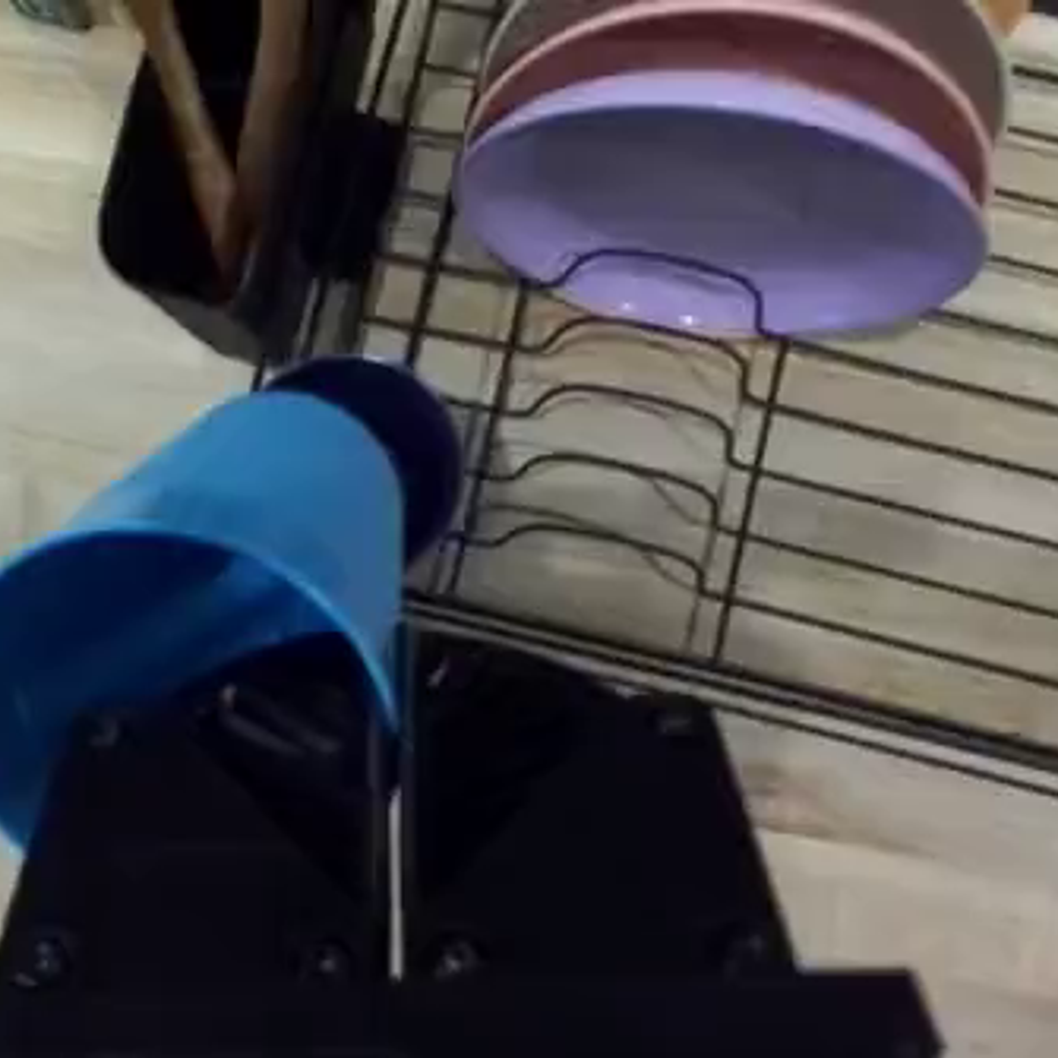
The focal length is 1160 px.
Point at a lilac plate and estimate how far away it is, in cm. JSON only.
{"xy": [661, 184], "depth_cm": 42.0}
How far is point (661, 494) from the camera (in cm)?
48.7
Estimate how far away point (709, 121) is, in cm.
38.5
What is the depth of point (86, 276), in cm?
50.3
